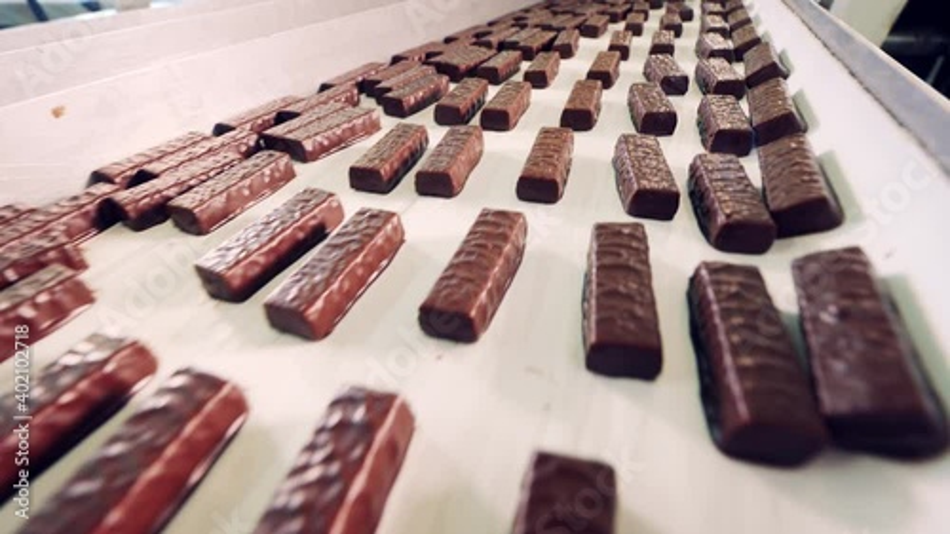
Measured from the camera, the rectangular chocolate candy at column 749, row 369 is 0.120 m away.
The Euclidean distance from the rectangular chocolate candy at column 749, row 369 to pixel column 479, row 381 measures 0.056 m.
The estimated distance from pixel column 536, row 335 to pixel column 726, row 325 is 0.043 m.
